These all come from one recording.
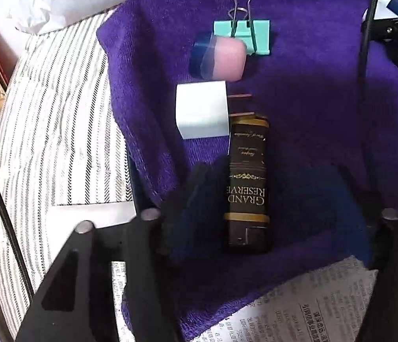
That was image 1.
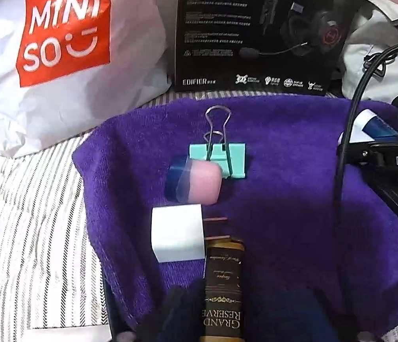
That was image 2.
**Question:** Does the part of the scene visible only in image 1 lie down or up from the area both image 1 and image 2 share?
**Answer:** Down

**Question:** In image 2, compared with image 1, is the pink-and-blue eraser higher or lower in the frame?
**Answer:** Lower

